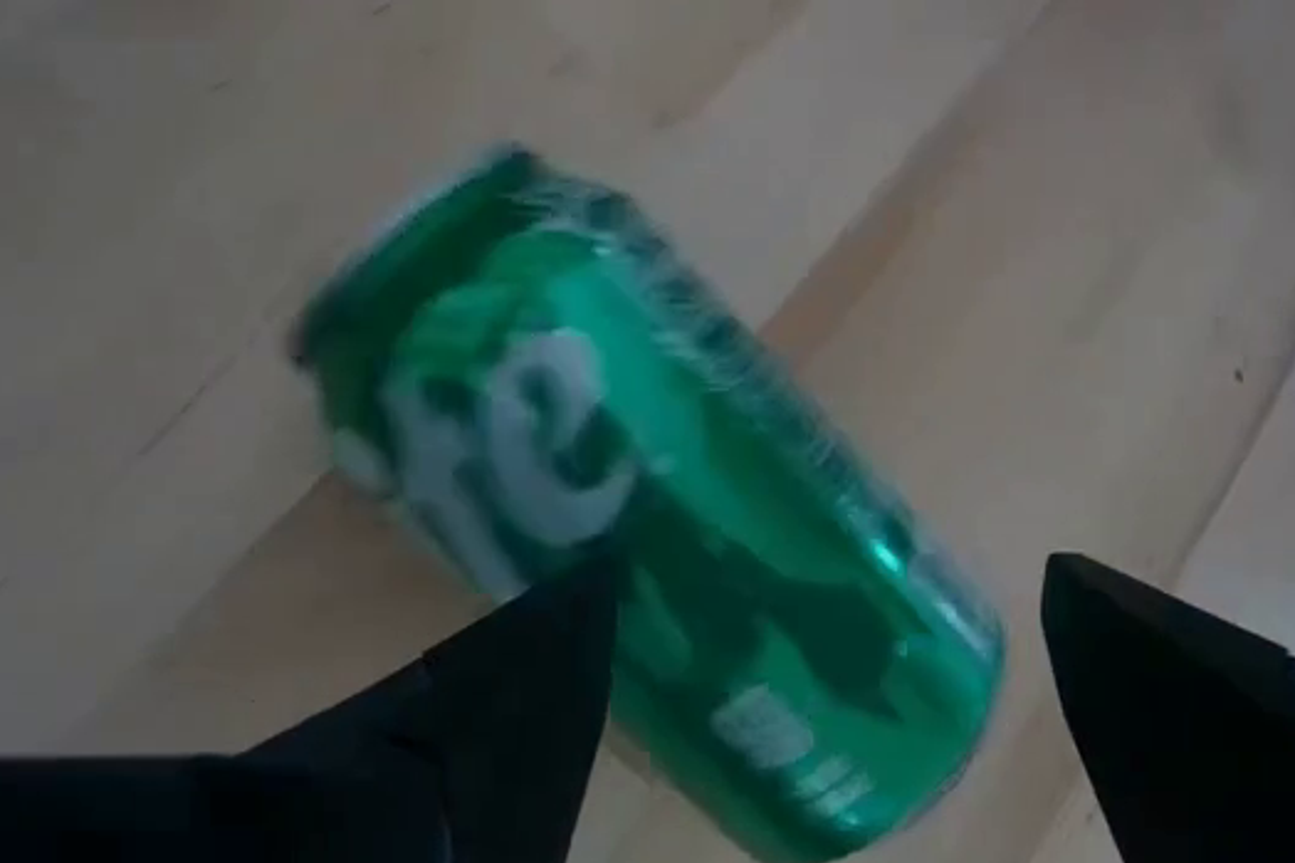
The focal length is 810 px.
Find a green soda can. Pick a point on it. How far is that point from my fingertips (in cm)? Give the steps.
Where the fingertips would meet: pixel (814, 587), depth ≈ 10.9 cm
Green soda can: pixel (567, 416), depth ≈ 11.0 cm
Ahead = object depth - fingertip depth = 11.0 - 10.9 = 0.1 cm
Right of the fingertips ≈ -3.4 cm
Down from the fingertips ≈ -2.3 cm
Total distance = sqrt(ahead^2 + right^2 + down^2) = sqrt(0.1^2 + (-3.4)^2 + (-2.3)^2) = 4.1 cm
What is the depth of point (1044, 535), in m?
0.22
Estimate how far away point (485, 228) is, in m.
0.11
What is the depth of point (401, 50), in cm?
17.0
